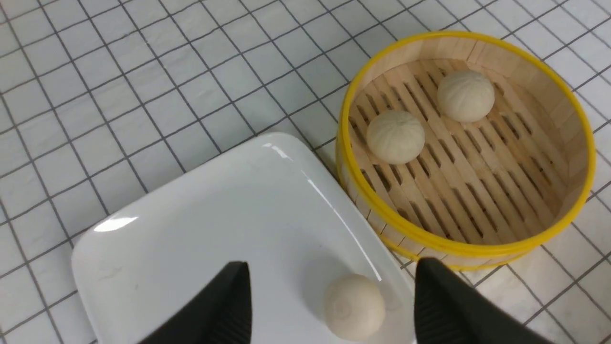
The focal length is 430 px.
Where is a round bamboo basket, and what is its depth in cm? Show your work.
Pixel: (465, 207)
Edges: (393, 45), (531, 248)
Size in pixels = √((531 - 393)² + (248 - 45)²) = 245 px
Physical size ≈ 21.8 cm
Distance = focal length × physical size / size in pixels = 430 × 21.8 / 245 = 38.3 cm
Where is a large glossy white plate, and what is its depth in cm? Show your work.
Pixel: (259, 209)
Edges: (81, 238), (378, 238)
Size in pixels = 378 - 81 = 297 px
Physical size ≈ 26.5 cm
Distance = focal length × physical size / size in pixels = 430 × 26.5 / 297 = 38.4 cm
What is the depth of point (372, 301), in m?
0.340
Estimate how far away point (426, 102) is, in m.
0.429
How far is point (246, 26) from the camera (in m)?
0.519
